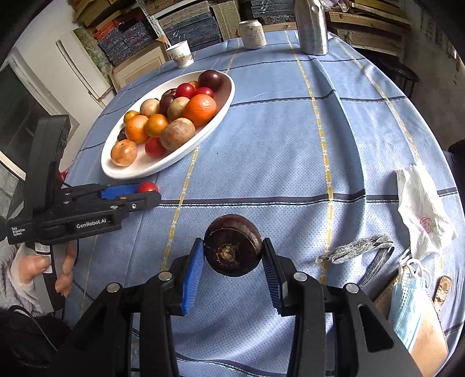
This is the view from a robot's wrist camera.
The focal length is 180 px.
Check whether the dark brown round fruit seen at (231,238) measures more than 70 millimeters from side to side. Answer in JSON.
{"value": false}
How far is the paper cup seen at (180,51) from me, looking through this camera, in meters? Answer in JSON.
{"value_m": 0.38}
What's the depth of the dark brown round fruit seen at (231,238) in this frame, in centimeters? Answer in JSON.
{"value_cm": 11}
